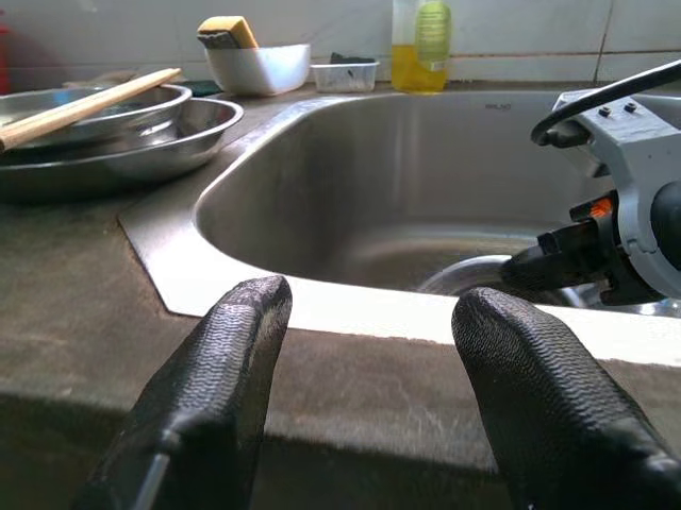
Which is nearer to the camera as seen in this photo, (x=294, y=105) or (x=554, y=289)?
(x=554, y=289)

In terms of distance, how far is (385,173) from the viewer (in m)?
0.557

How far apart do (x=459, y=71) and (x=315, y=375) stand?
56.2cm

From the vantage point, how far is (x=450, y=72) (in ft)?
1.906

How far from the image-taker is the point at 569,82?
553 millimetres

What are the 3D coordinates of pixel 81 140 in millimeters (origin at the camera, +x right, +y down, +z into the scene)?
(-129, -56, 213)

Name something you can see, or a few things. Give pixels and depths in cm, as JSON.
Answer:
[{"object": "dark stone counter", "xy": [76, 276], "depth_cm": 17.1}]

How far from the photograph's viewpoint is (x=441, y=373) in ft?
0.379

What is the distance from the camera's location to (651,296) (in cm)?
21.1

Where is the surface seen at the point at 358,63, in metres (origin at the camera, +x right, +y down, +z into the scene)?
(0.019, -0.252, 0.573)

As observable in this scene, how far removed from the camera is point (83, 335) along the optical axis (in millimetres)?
138

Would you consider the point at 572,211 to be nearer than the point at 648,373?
No

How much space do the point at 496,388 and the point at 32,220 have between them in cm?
24.1

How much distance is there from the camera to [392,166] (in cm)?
55.8

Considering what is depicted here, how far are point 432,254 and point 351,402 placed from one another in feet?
1.585

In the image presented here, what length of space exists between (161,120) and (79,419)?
0.184 m

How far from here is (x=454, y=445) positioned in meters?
0.096

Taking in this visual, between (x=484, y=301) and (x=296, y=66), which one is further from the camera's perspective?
(x=296, y=66)
